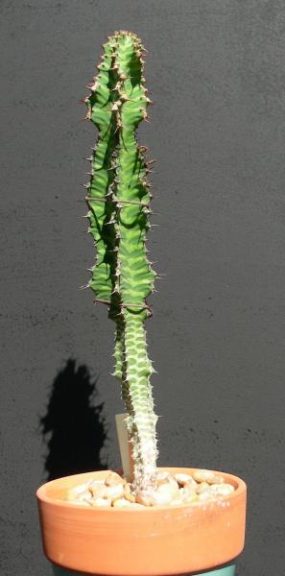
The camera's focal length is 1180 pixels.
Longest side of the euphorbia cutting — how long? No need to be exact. approx. 27 centimetres
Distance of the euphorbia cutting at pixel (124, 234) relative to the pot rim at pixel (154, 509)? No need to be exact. approx. 16 centimetres
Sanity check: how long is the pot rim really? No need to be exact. approx. 13 centimetres
